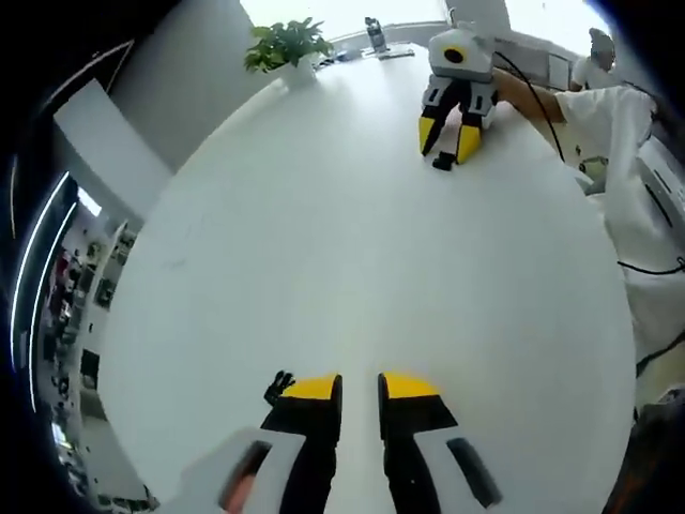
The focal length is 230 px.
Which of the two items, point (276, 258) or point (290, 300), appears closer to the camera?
point (290, 300)

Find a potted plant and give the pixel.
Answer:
[287,45]

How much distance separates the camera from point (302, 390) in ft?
0.289

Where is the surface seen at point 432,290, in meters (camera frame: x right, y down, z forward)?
(0.061, 0.016, 0.165)

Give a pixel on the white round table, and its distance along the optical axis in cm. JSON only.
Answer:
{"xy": [321, 236], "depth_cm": 22.6}

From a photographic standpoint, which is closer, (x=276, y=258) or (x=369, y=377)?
(x=369, y=377)

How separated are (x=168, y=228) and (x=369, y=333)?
1.833 feet

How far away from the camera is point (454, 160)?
0.217 meters

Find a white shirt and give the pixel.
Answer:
[626,129]

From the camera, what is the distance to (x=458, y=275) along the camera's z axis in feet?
0.537

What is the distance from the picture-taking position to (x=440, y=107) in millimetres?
217

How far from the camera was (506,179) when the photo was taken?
18.9cm

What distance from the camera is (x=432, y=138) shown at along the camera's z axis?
232 millimetres

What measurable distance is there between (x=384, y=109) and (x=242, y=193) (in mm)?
293

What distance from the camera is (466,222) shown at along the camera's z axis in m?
0.183

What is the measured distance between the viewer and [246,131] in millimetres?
553

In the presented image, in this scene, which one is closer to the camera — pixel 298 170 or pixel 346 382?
pixel 346 382

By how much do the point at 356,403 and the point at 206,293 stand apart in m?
0.230

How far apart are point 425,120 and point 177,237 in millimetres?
497

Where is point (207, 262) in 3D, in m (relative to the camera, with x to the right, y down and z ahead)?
(-0.210, -0.010, 0.278)
